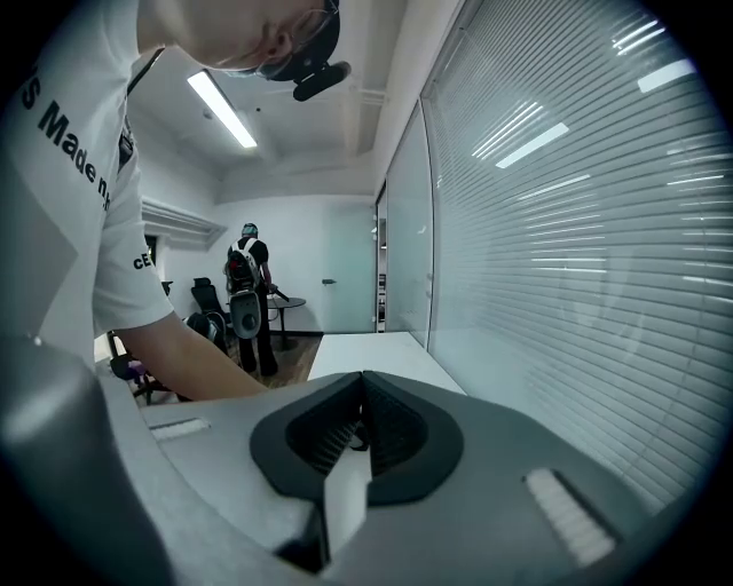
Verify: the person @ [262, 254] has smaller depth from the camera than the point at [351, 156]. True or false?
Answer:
true
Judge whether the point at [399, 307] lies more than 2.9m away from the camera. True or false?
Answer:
false
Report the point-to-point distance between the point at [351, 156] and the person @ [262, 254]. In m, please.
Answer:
approx. 2.36m
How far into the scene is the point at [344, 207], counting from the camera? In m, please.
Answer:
approx. 2.60m
